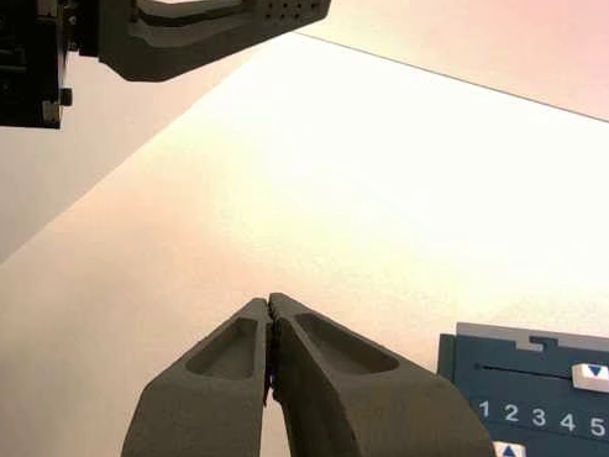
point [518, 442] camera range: 32.8 cm.
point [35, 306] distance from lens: 57.3 cm.
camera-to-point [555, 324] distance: 46.1 cm.
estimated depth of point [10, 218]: 61.1 cm.
